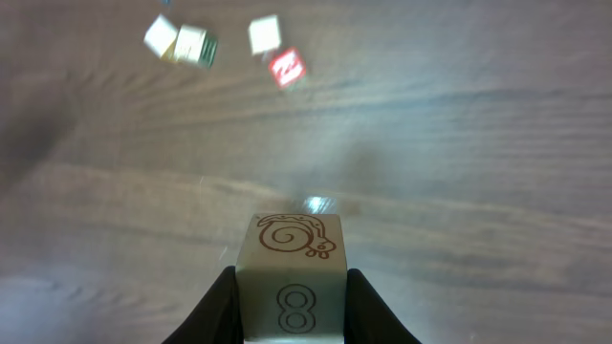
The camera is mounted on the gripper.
Input: Suppose a depth sensor read the red-faced cube at (288, 70) as exactly as far away as the snail cube at (292, 258), and the reading for the snail cube at (292, 258) was accurate. Was the reading for the red-faced cube at (288, 70) too low or too high?
Output: too low
Input: Were both items moved onto the same ray from the camera without changing their distances, which would be the occluder, the red-faced cube at (288, 70) or the snail cube at (292, 258)?
Output: the snail cube
